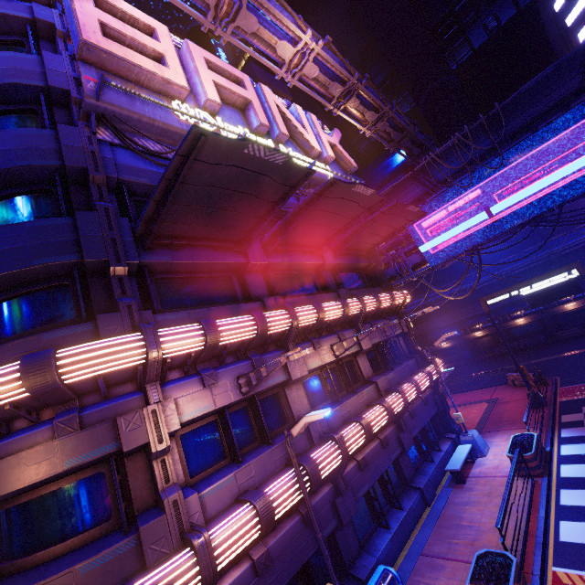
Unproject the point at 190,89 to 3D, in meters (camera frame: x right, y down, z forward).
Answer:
(-4.19, -8.35, 12.02)

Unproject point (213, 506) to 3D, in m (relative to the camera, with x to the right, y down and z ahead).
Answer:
(-1.94, 5.27, 7.19)

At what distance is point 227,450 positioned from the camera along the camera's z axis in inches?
335

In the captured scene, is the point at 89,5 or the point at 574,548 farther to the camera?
the point at 89,5

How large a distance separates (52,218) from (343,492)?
1175 centimetres

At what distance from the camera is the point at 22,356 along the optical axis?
646cm

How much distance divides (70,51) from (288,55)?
448 inches

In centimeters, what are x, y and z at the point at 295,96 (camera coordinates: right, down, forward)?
(80, -4923, 7344)

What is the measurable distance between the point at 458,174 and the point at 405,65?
200ft

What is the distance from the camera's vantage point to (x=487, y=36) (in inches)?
2306

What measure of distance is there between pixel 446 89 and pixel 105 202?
6588cm

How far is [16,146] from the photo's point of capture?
7980mm

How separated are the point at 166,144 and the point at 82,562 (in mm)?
11929

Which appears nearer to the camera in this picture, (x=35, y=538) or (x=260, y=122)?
(x=35, y=538)

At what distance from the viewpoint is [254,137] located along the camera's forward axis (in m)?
13.6

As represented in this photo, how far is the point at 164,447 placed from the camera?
22.2ft

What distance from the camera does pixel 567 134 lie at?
16.2 meters

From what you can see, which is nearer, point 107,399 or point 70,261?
point 107,399

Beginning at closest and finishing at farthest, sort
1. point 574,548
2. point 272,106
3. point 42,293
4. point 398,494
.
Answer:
point 42,293
point 574,548
point 398,494
point 272,106

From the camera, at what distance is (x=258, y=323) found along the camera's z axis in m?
9.34

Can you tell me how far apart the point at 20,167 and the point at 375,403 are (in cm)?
1414

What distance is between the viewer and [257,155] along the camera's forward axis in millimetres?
7500

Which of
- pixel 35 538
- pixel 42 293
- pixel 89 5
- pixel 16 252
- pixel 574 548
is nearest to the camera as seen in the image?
pixel 35 538
